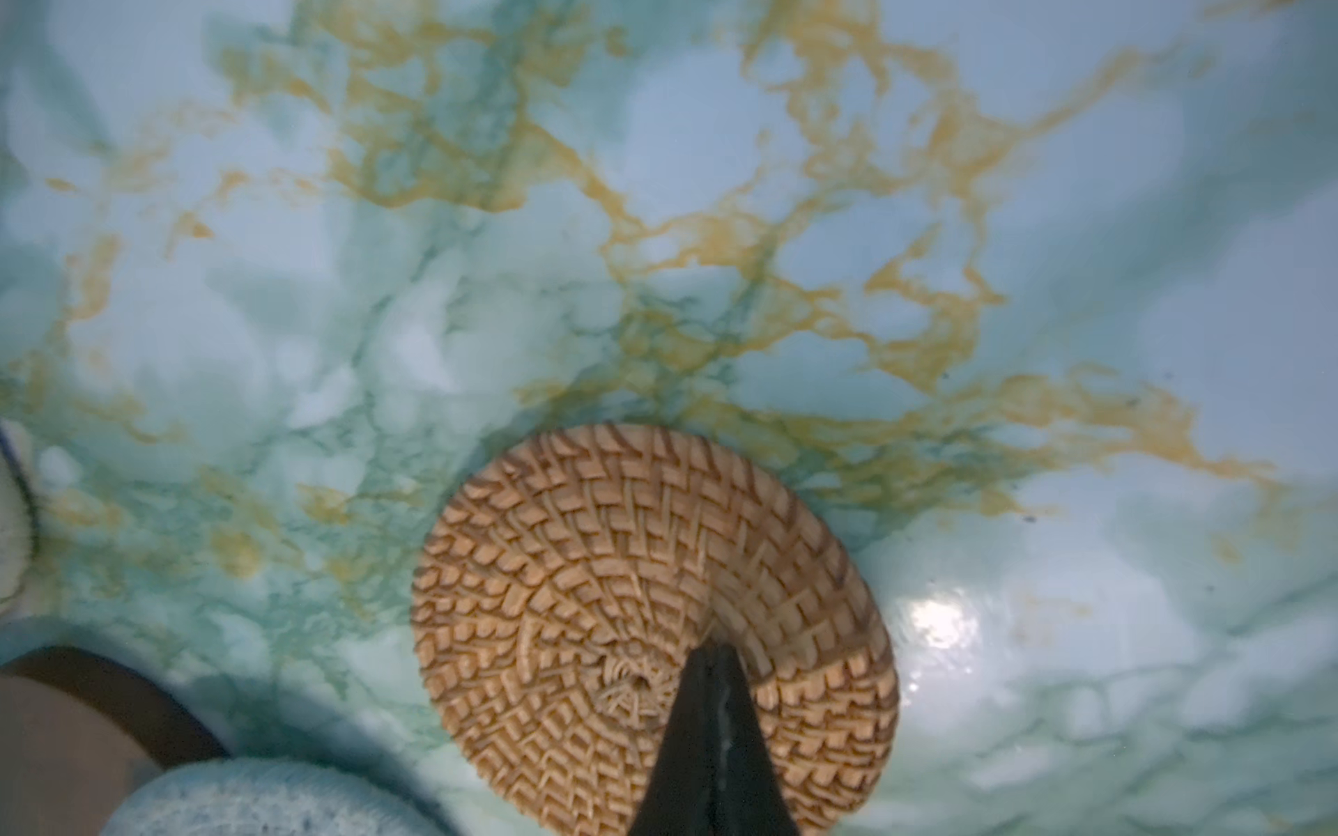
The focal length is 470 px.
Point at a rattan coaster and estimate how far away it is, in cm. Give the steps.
Position in the image: (620, 544)
Edges: (416, 634), (883, 624)
Span in pixels = √((883 - 416)² + (634 - 624)²) = 467 px
Real span ≈ 9.9 cm
Distance from the camera = focal length · real span / span in pixels = 470 · 9.9 / 467 = 10.0 cm
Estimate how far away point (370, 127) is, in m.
0.085
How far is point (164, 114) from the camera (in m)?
0.091
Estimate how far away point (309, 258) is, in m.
0.093
